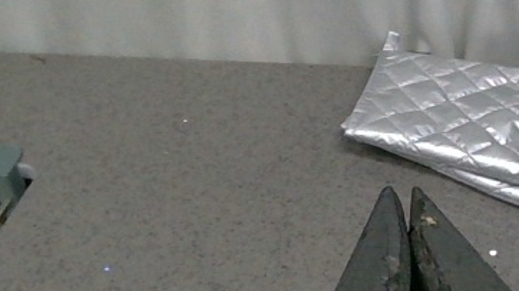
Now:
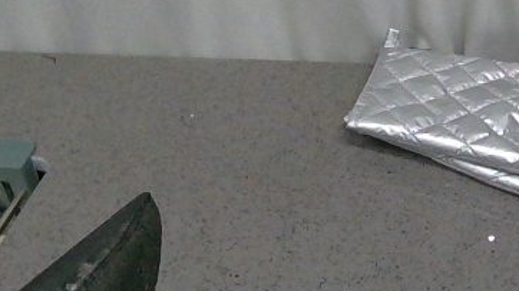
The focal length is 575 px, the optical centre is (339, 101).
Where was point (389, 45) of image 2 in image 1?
[388, 48]
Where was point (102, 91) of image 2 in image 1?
[92, 94]
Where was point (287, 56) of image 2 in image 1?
[283, 58]
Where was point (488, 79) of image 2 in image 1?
[489, 85]
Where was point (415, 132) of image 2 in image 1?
[414, 141]
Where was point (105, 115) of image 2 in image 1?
[95, 120]
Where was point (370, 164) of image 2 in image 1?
[368, 173]
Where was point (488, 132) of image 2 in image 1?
[490, 141]
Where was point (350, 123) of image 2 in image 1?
[348, 131]
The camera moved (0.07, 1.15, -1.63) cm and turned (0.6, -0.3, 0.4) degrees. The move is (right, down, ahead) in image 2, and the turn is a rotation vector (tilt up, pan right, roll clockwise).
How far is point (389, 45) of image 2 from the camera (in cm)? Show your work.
In image 1: (388, 48)
Lens distortion: small
With the camera's turn undone = (388, 48) rotated by (-0.6, 0.3, -0.4) degrees = (391, 54)
Disparity in y = 54 - 45 = 9 px, too small to triangulate
Depth by eye: about 61.4 cm
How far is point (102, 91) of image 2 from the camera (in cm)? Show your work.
In image 1: (92, 94)
Lens distortion: small
With the camera's turn undone = (92, 94) rotated by (-0.6, 0.3, -0.4) degrees = (96, 102)
Disparity in y = 102 - 91 = 11 px
Pixels from centre = 102 - 101 = 1 px
Depth = (focal length * move down - pixels from centre * move ahead) / disparity = (575 * 1.15 - 1 * (-1.63)) / 11 = (661.25 - (-1.63)) / 11 = 662.88 / 11 = 60.3 cm
